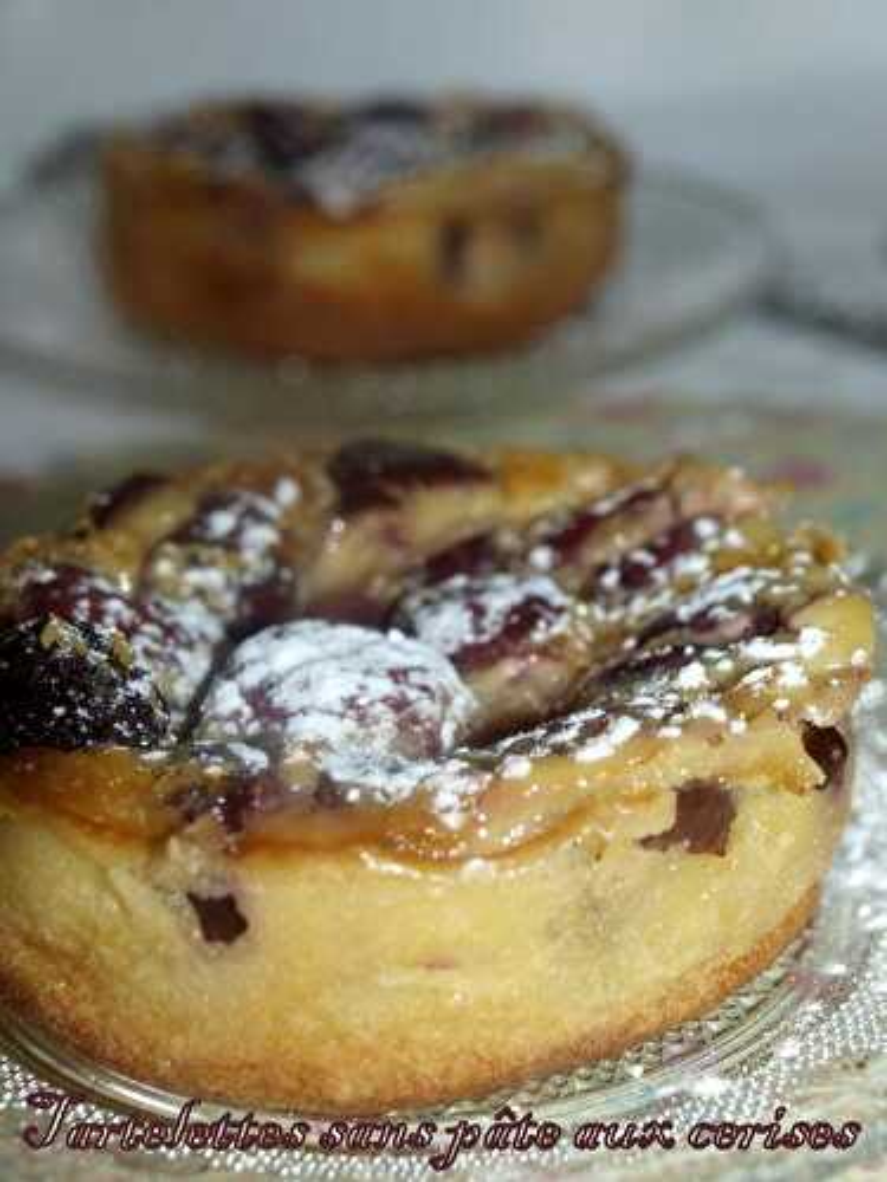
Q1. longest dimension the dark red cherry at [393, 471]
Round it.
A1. 2 cm.

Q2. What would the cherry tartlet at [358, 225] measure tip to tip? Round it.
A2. 10 cm.

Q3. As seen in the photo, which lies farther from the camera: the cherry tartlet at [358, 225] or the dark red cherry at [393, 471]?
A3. The cherry tartlet.

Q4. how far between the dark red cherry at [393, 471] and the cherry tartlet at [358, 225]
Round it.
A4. 15 cm.

